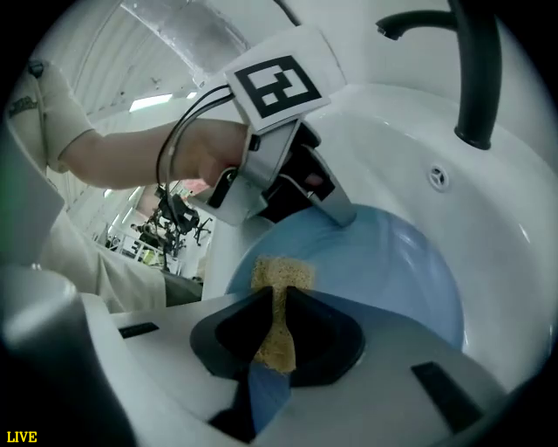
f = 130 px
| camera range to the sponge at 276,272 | 4.7 inches |
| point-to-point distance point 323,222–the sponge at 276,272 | 3.1 inches |
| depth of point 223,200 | 4.6 inches |
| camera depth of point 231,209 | 4.8 inches |
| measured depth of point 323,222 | 5.9 inches |
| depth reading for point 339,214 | 5.3 inches |
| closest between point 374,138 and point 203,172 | Point 203,172 |
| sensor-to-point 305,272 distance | 4.6 inches |
